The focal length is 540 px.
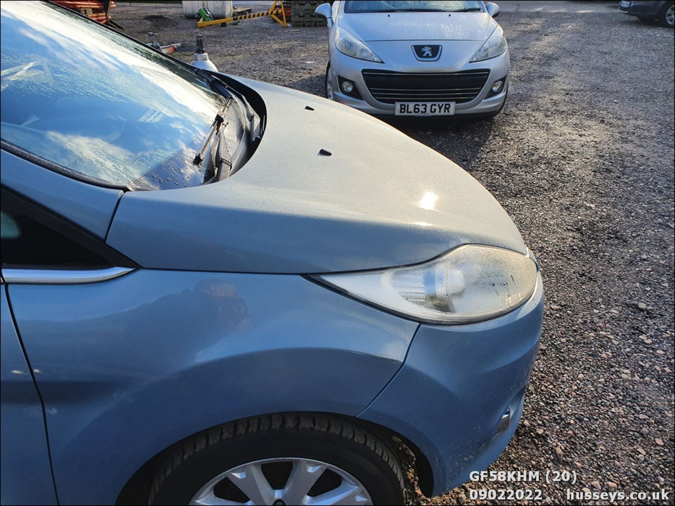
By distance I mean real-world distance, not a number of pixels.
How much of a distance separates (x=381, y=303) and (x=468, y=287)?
1.02 feet

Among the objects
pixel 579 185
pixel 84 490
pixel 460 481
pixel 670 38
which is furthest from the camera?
pixel 670 38

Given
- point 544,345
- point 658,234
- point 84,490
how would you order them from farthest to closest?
point 658,234 → point 544,345 → point 84,490

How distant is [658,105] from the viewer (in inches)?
252

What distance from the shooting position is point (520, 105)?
20.7 ft

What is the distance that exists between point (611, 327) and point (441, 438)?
1.77 metres

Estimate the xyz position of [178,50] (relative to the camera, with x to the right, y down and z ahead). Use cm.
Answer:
(-262, -335, 886)

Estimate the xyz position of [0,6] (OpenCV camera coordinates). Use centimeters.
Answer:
(-103, -76, 165)

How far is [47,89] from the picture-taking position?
5.10ft

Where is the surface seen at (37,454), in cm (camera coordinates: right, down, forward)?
(-71, 48, 127)

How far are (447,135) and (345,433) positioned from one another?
4.37m

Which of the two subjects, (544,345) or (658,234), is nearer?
(544,345)

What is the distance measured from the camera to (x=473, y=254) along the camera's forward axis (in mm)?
1616

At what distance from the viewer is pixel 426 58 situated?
496cm

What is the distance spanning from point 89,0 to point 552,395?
11052 mm

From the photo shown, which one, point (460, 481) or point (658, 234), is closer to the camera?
point (460, 481)

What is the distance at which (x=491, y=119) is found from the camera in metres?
5.79

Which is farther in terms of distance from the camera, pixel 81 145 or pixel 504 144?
pixel 504 144

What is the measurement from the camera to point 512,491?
200cm

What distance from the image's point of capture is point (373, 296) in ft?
4.55

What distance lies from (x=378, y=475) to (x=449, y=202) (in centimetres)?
91

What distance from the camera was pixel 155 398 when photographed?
4.17ft

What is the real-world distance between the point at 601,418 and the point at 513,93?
530cm
